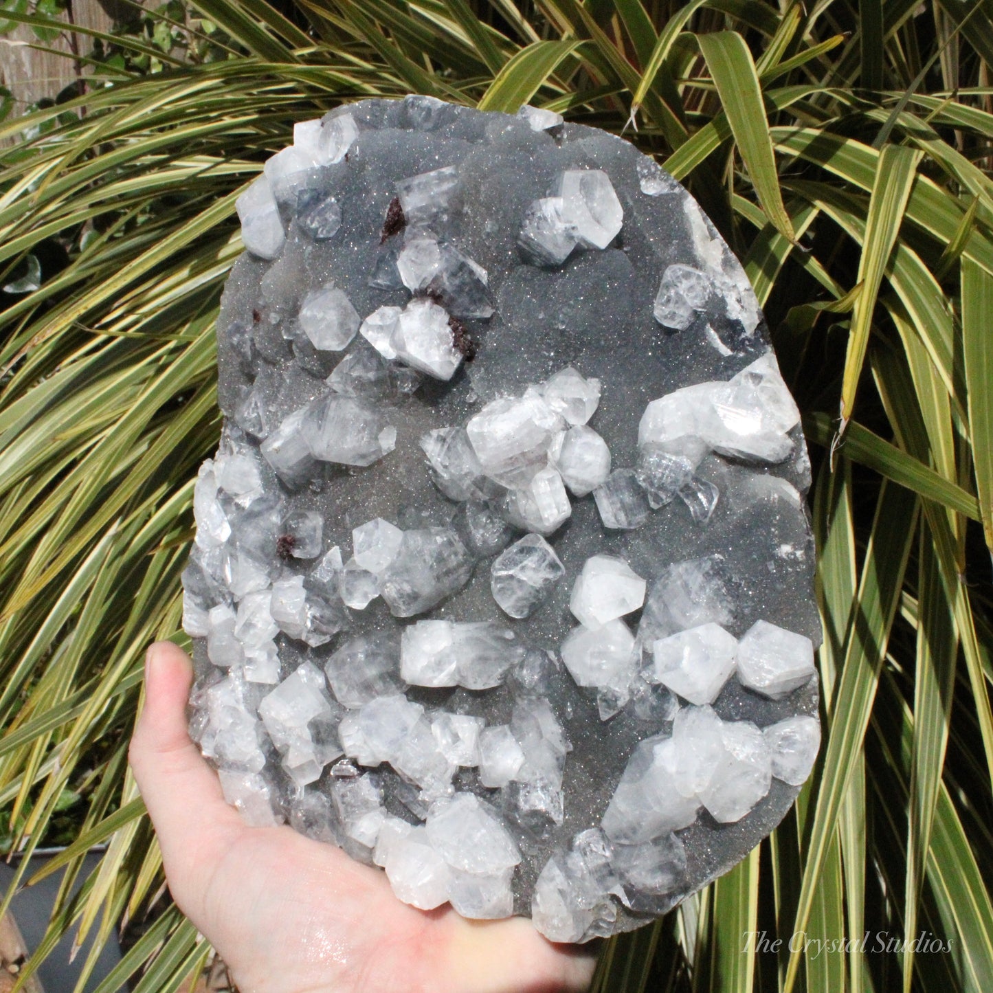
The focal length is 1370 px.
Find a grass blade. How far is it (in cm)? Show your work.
Position in the image: (877, 258)
Edge pixels: (839, 431), (901, 145)
Size in pixels = sqrt((901 - 839)**2 + (431 - 145)**2) = 293 px
Physical size ~ 11.5 cm
Distance = focal length * physical size / size in pixels = 1370 * 11.5 / 293 = 53.8 cm
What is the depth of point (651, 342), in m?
0.514
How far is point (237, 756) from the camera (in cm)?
59.3
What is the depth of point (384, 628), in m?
0.555
